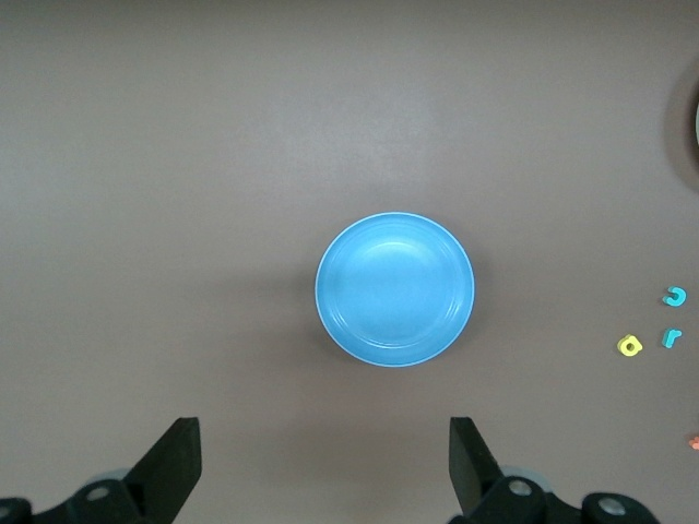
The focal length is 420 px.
How far from the tips of my gripper is the blue plate at (394,278)?
a: 38.9 cm
b: 27.2 cm
c: 55.6 cm
d: 19.0 cm
a
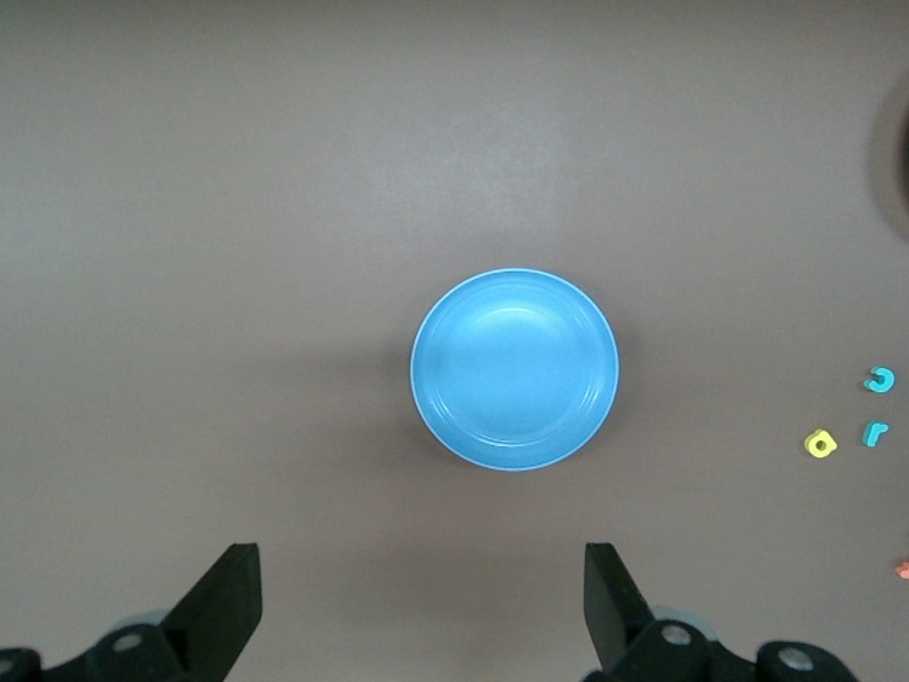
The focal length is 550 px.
How far from the tips of my gripper is the blue plate at (516,354)?
a: 62.9 cm
b: 38.7 cm
b
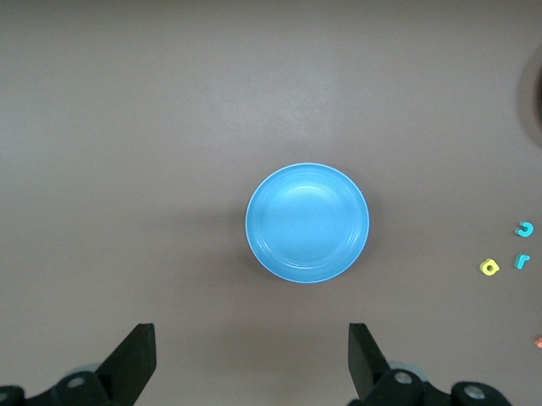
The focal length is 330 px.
How far from the tips of my gripper is the blue plate at (307,213)?
a: 38.8 cm
b: 8.1 cm
c: 17.8 cm
d: 3.7 cm
a
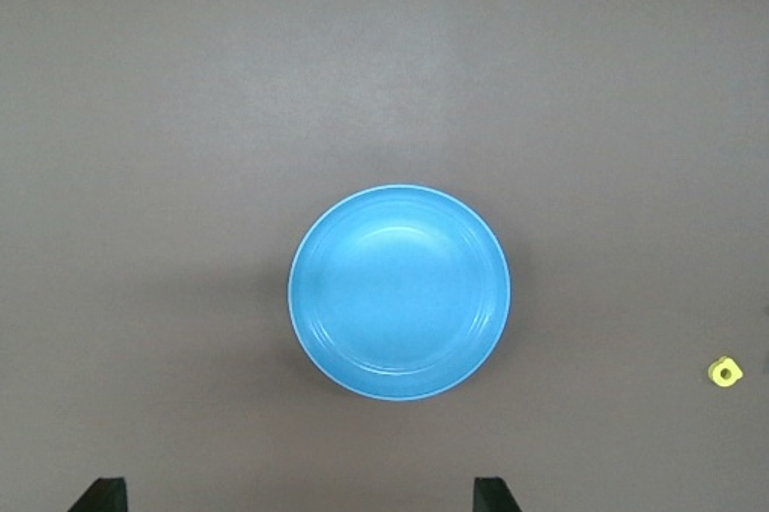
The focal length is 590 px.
How far from the tips of my gripper is the blue plate at (400,273)?
a: 18.5 cm
b: 38.7 cm
c: 8.8 cm
b
